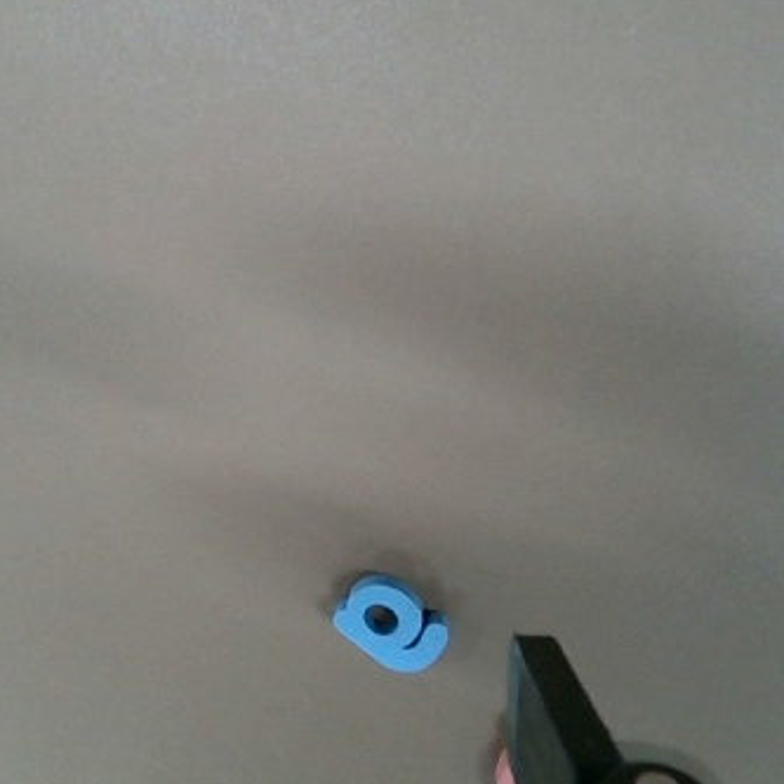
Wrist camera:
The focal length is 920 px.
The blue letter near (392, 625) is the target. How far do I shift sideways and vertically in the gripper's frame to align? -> Right by 1.5 in, down by 1.6 in.
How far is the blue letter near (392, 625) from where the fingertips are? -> Approximately 5.2 in.
